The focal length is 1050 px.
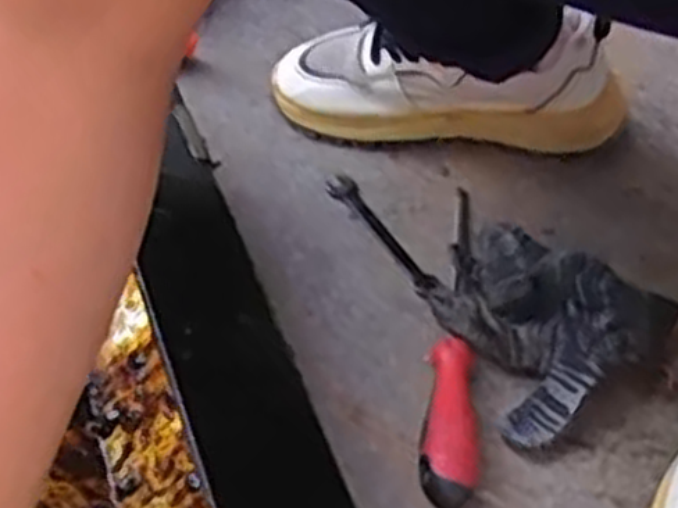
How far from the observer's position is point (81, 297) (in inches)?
12.10

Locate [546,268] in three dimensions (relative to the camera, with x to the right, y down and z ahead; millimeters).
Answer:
(131, 9, 661)

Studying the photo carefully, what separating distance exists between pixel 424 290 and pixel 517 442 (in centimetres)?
11.9

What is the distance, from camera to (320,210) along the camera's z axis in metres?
0.702

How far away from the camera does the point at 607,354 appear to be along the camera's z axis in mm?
579

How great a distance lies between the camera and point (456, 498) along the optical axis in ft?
1.771

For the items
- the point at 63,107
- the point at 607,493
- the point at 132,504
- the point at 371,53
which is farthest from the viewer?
the point at 371,53

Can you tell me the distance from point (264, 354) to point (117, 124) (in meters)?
0.204

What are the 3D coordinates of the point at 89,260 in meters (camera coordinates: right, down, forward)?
(-0.073, 0.002, 0.306)

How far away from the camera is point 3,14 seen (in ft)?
0.889

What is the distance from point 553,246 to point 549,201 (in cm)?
4.0

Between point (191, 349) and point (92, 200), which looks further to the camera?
point (191, 349)

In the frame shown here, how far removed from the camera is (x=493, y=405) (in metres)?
0.605

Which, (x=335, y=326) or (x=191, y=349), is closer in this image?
(x=191, y=349)

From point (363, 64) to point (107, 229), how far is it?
44.1cm

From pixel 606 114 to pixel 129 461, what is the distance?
1.478 ft

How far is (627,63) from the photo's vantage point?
824 mm

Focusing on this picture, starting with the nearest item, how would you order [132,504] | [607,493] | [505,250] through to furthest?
[132,504]
[607,493]
[505,250]

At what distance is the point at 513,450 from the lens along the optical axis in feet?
1.900

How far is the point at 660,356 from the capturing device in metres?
0.622

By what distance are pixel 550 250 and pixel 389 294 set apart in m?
0.112

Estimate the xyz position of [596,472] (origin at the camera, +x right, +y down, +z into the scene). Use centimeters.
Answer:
(14.1, 11.9, 58.2)
